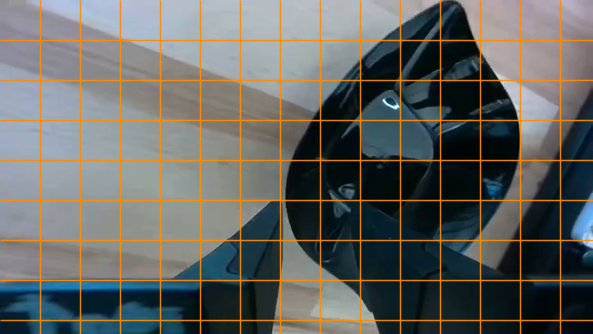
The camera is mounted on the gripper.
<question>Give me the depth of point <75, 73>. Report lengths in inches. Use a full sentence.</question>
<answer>The distance from the camera to point <75, 73> is 3.7 inches.</answer>
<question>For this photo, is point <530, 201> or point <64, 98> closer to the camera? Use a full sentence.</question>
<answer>Checking point <530, 201> against point <64, 98>, the one with less depth is point <64, 98>.</answer>
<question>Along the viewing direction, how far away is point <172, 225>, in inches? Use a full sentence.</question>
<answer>Point <172, 225> sits 4.5 inches from the camera.</answer>
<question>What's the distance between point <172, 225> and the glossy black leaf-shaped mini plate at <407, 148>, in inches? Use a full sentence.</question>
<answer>The 3D distance between point <172, 225> and the glossy black leaf-shaped mini plate at <407, 148> comes to 3.6 inches.</answer>
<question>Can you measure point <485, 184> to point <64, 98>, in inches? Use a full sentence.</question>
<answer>The vector from point <485, 184> to point <64, 98> has a length of 5.7 inches.</answer>
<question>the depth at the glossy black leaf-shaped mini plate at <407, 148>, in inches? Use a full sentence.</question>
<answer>The estimated depth of the glossy black leaf-shaped mini plate at <407, 148> from the camera is 4.3 inches.</answer>
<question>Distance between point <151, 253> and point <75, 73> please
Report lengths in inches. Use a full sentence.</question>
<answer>The segment joining point <151, 253> and point <75, 73> has a length of 2.7 inches.</answer>
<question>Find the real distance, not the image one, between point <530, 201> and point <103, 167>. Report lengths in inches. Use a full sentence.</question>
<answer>A straight line from point <530, 201> to point <103, 167> would be 7.4 inches long.</answer>
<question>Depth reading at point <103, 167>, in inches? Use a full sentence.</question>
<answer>From the viewpoint of this photo, point <103, 167> is 4.1 inches away.</answer>
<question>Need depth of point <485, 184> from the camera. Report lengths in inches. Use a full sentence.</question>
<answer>From the lens, point <485, 184> is about 4.2 inches away.</answer>
